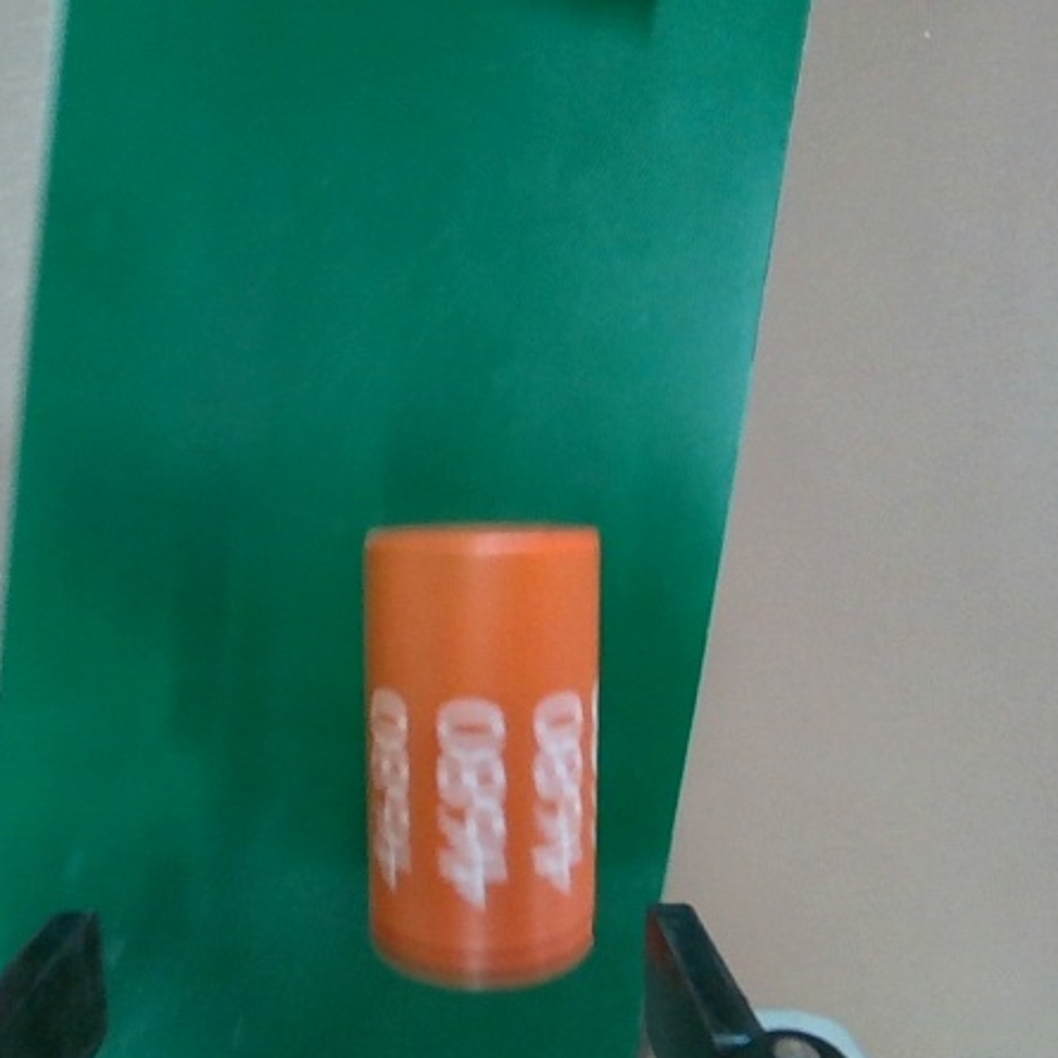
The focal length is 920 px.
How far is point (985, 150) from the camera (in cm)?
28.6
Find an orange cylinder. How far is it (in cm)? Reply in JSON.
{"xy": [481, 612], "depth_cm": 14.9}
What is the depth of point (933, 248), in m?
0.29
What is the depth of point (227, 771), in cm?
19.3
